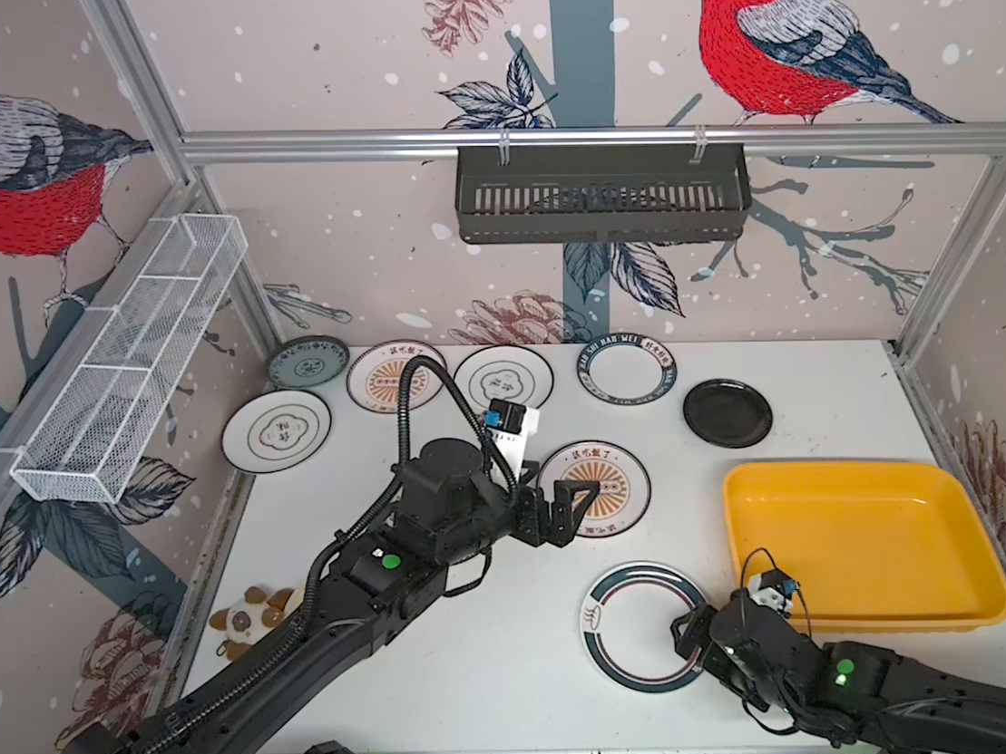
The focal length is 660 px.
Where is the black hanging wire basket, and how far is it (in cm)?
(561, 193), 107.3 cm
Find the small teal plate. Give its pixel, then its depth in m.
(305, 361), 1.214 m
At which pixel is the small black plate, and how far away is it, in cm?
(727, 413), 112.4 cm
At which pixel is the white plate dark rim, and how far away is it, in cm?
(276, 430), 111.2 cm
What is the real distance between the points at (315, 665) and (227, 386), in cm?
77.4
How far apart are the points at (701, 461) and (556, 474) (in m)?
0.24
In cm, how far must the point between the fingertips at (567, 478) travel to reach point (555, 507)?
9.9
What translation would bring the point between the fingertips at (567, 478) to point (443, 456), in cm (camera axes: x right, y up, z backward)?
-11.4, 3.8, 16.9
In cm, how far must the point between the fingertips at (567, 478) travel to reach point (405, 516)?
22.8
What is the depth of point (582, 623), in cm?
88.2
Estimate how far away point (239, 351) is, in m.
1.15
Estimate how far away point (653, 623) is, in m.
0.90
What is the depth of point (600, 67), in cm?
89.8
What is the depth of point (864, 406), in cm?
114.7
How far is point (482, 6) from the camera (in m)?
0.84
